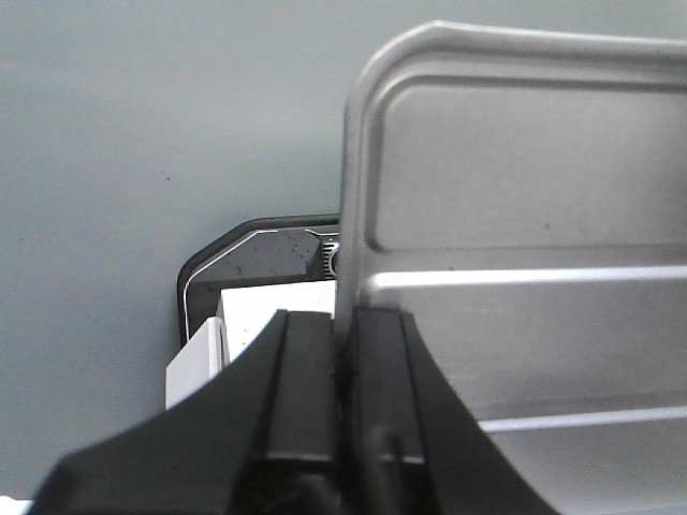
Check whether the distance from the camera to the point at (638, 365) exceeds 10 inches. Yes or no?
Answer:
no
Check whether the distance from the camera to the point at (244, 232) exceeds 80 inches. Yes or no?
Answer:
no
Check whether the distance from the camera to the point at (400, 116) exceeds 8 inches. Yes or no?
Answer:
no
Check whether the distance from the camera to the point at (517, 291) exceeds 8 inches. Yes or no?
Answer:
no
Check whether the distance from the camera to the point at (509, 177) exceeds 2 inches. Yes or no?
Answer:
yes
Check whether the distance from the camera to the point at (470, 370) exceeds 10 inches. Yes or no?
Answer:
no
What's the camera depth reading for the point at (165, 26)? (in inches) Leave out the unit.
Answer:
33.9
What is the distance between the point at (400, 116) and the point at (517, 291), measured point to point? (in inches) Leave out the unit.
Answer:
1.9
